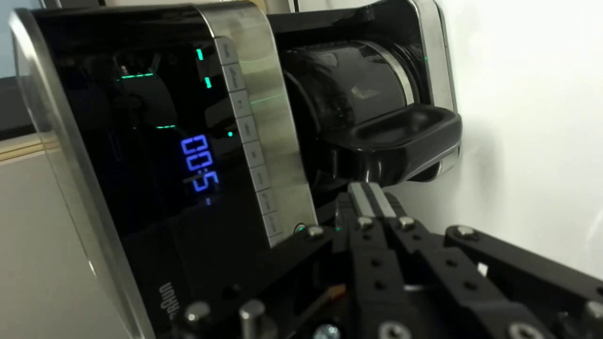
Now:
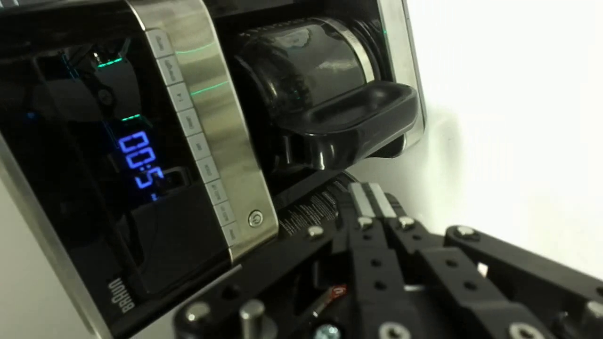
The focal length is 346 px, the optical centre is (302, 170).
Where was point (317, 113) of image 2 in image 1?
[361, 131]
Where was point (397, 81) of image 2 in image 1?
[437, 105]
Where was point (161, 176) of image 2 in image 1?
[216, 180]
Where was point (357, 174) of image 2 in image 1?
hidden
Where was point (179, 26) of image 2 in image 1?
[244, 36]
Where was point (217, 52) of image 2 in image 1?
[276, 65]
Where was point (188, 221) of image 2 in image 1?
[237, 229]
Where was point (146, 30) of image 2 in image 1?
[214, 37]
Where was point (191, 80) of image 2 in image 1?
[252, 89]
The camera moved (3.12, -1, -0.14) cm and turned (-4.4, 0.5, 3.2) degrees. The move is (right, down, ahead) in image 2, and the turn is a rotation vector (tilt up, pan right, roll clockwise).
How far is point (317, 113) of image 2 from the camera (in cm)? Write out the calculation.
In image 1: (361, 131)
Lens distortion: small
With the camera's turn undone = (361, 131) rotated by (4.4, -0.5, -3.2) degrees = (356, 101)
Disparity in x = 356 - 317 = 39 px
Pixels from centre = 356 - 302 = 54 px
Depth = (focal length * move right - pixels from centre * move ahead) / disparity = (346 * 3.12 - 54 * (-0.14)) / 39 = (1079.52 - (-7.56)) / 39 = 1087.08 / 39 = 27.9 cm
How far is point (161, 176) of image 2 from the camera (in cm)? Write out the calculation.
In image 1: (216, 180)
Lens distortion: small
With the camera's turn undone = (216, 180) rotated by (4.4, -0.5, -3.2) degrees = (213, 158)
Disparity in x = 213 - 161 = 52 px
Pixels from centre = 213 - 302 = -89 px
Depth = (focal length * move right - pixels from centre * move ahead) / disparity = (346 * 3.12 - (-89) * (-0.14)) / 52 = (1079.52 - 12.46) / 52 = 1067.06 / 52 = 20.5 cm
